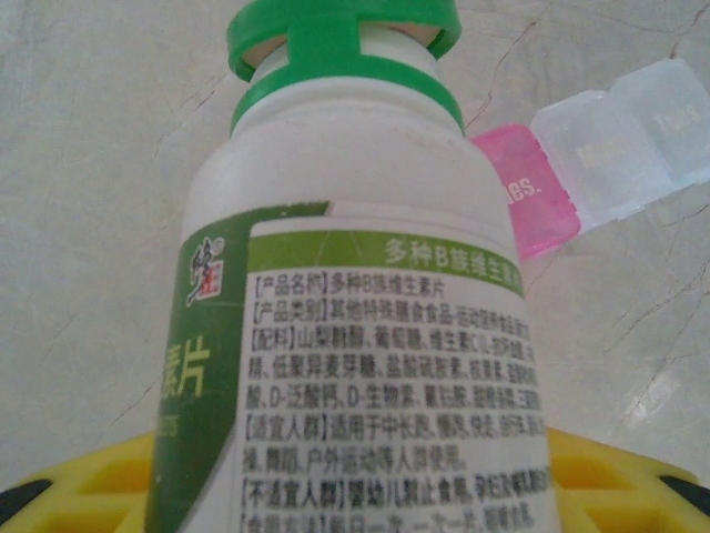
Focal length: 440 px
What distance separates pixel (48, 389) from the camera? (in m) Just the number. 0.137
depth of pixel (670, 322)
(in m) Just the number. 0.144
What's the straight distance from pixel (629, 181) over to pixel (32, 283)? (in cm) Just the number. 19.3
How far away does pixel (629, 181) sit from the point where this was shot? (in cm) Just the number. 13.1
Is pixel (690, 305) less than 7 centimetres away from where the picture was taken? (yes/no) no
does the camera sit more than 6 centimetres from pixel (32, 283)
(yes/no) yes
